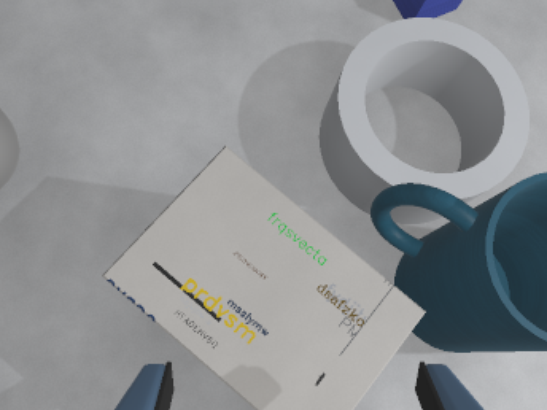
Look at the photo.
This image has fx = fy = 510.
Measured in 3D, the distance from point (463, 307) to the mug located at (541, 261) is 75 mm.
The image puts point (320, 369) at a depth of 192 mm.
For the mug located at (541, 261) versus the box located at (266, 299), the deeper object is the mug.
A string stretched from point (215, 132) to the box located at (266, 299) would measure 137 mm.
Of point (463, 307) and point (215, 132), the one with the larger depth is point (215, 132).
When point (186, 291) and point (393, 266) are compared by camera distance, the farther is point (393, 266).
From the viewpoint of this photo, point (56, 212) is 280 mm away.
